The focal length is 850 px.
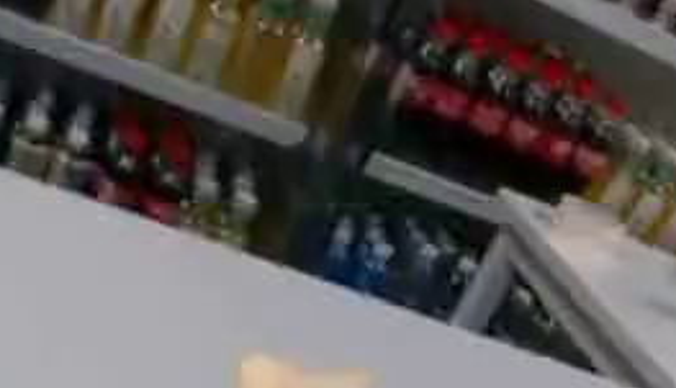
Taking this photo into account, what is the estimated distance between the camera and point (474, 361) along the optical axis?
25.92 inches

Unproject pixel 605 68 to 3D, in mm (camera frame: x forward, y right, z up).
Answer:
(1777, 522, 240)

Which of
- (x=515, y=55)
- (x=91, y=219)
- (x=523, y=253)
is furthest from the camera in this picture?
(x=515, y=55)

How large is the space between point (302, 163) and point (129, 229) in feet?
2.668

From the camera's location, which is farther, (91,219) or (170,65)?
(170,65)

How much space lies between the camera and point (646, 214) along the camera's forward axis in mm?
1610

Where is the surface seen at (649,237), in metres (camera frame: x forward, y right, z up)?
(1.627, 0.571, -0.086)

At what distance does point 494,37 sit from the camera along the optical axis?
4.897 feet

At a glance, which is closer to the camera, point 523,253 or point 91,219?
point 91,219

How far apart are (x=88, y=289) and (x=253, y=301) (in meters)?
0.126

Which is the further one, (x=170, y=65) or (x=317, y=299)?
(x=170, y=65)

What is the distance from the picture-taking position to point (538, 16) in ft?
5.556

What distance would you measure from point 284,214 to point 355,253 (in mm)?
190

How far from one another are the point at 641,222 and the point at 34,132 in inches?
42.43

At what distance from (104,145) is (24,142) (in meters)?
0.134

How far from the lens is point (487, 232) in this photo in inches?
65.94

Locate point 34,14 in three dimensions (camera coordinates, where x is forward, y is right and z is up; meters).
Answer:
(1.268, -0.451, 0.264)

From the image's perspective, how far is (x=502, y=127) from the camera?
1492 mm

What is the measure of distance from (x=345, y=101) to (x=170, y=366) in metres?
0.902

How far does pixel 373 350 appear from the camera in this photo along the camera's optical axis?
1.936 ft

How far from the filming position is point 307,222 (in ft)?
4.481

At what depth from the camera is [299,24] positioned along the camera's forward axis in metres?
1.376

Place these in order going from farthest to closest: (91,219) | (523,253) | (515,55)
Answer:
(515,55), (523,253), (91,219)
